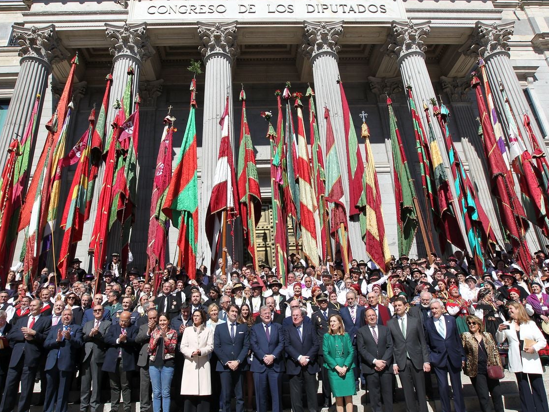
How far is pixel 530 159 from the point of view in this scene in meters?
13.2

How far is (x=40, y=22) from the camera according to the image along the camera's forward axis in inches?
662

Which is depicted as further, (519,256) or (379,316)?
(519,256)

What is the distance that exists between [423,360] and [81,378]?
5541 millimetres

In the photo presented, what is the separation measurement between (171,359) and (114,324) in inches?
52.4

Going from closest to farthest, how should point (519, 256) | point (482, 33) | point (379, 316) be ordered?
1. point (379, 316)
2. point (519, 256)
3. point (482, 33)

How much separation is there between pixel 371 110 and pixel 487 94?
647cm

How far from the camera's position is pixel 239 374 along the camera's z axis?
20.8 ft

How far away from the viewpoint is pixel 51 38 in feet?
54.4

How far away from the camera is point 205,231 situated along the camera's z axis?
43.3 feet

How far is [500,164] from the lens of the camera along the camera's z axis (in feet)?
45.3

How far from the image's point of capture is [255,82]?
2079 cm

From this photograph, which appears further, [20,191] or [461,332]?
[20,191]

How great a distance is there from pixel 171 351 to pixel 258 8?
15.3 metres

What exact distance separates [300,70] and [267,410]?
16733 millimetres

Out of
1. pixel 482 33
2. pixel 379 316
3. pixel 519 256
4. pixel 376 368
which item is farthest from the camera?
pixel 482 33

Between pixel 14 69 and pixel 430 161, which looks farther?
pixel 14 69

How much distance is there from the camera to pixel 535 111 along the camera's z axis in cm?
2123

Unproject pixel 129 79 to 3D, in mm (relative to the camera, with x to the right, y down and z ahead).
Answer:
(-5263, -4569, 14814)

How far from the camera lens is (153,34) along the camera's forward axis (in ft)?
56.3

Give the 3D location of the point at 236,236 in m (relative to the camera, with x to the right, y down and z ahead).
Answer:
(-1.33, 1.05, 14.21)

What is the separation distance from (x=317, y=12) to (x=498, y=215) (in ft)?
37.6

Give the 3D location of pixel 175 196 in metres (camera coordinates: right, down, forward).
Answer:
(-2.94, -0.27, 12.18)
